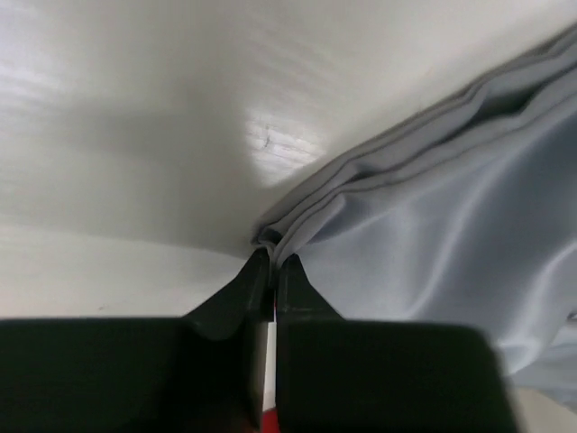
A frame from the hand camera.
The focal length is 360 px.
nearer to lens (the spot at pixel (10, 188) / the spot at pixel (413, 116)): the spot at pixel (10, 188)
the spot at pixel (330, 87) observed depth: 0.10 m
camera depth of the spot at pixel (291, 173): 0.12 m
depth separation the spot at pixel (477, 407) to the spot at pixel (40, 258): 0.08 m
